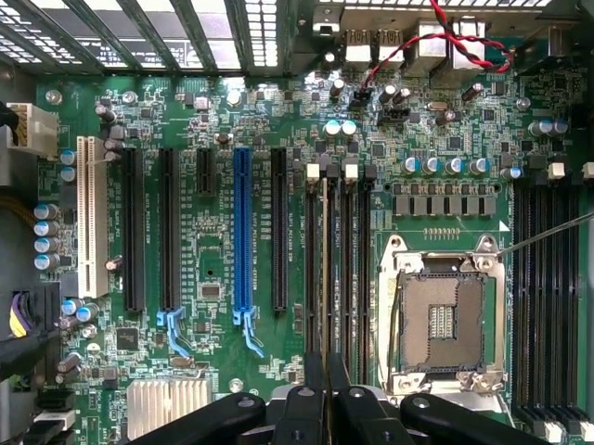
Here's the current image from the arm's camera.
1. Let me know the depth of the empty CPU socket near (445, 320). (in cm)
21.5 centimeters
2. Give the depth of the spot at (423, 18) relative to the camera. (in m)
0.183 meters
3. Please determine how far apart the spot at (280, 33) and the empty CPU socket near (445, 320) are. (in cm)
17.9 centimeters
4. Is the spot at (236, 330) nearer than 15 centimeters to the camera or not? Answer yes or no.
no
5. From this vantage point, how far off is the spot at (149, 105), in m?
0.207 meters
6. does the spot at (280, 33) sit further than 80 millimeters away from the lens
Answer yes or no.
yes
